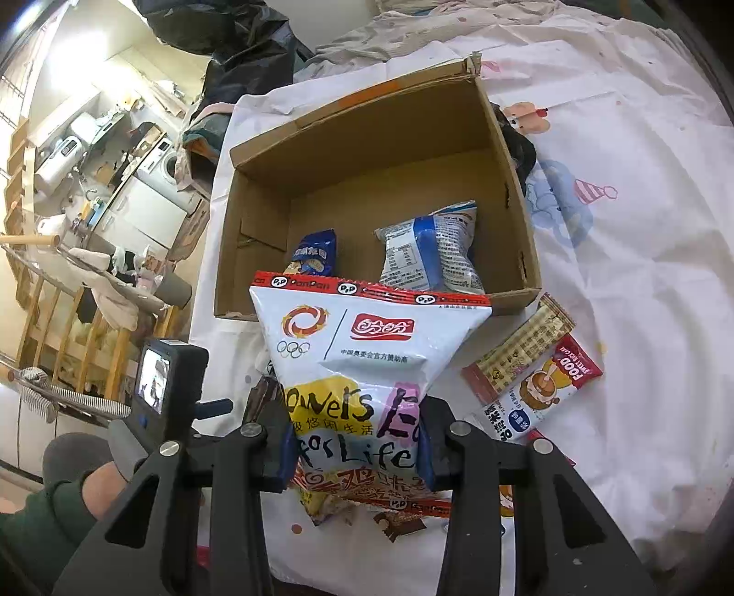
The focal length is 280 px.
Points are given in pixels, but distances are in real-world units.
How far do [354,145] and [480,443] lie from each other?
0.938 ft

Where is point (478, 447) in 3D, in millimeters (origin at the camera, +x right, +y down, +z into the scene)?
(34, 40, 66)

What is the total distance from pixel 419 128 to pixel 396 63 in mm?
600

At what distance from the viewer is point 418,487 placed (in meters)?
0.090

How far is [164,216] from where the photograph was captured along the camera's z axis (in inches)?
85.41

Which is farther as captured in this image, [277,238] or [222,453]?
[277,238]

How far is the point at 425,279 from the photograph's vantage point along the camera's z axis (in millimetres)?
217

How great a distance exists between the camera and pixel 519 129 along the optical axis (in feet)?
0.921

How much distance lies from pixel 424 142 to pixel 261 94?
23.88 inches

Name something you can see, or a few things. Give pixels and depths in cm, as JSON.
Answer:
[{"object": "cardboard box", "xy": [376, 184], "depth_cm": 30.6}, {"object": "small blue bag", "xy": [314, 255], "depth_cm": 29.2}, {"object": "puffy white chip bag", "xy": [367, 358], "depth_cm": 9.0}, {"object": "silver-blue bag", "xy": [429, 250], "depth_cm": 20.9}]

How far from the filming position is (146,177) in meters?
1.934

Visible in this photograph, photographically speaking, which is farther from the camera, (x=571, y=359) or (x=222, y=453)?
(x=571, y=359)

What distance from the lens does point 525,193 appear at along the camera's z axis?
0.762 ft

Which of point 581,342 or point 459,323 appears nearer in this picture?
point 459,323

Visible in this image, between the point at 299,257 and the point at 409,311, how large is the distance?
0.723 ft

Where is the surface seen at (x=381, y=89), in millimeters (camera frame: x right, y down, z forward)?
(39, -315, 325)

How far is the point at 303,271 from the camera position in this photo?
11.60 inches

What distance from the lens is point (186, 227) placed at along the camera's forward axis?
91.74 inches
